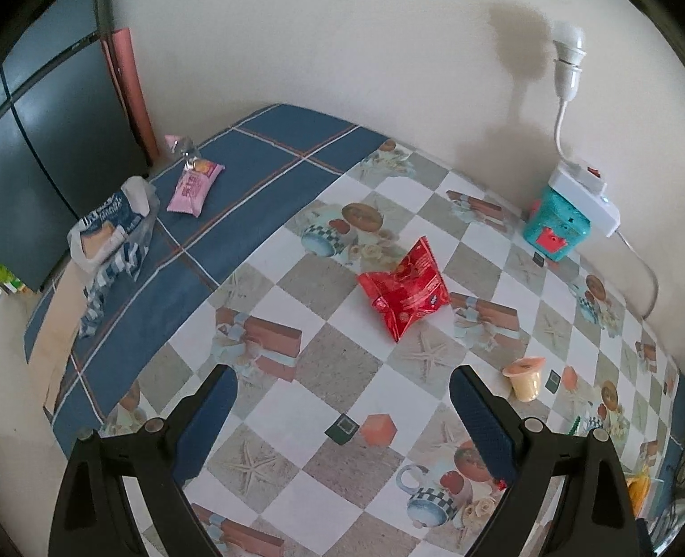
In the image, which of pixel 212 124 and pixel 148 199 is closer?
pixel 148 199

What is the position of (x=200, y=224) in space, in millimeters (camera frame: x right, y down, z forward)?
(-181, -71, 313)

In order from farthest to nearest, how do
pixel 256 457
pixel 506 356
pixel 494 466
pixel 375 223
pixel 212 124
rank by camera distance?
1. pixel 212 124
2. pixel 375 223
3. pixel 506 356
4. pixel 256 457
5. pixel 494 466

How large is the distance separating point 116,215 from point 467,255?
18.35 inches

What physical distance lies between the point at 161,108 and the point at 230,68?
60.0 centimetres

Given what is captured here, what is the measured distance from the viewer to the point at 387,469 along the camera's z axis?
18.9cm

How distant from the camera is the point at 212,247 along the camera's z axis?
295 millimetres

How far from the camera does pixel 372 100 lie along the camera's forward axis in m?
0.401

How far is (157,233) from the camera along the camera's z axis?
305 millimetres

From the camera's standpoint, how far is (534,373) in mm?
198

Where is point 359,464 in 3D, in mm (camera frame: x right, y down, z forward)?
(14, 155, 191)

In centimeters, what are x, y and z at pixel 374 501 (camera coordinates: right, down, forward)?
(2.7, 18.6, 17.3)

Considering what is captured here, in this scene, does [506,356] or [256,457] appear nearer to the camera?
[256,457]

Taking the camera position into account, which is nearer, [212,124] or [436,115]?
[436,115]

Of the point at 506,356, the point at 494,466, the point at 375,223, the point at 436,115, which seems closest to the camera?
the point at 494,466

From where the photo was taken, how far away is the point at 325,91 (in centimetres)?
43.3

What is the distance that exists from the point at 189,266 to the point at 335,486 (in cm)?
27.2

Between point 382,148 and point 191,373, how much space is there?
15.99 inches

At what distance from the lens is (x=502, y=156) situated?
0.332 meters

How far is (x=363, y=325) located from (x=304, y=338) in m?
0.057

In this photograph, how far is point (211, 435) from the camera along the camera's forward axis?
7.6 cm

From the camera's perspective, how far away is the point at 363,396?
0.223 meters

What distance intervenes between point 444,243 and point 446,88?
239 mm
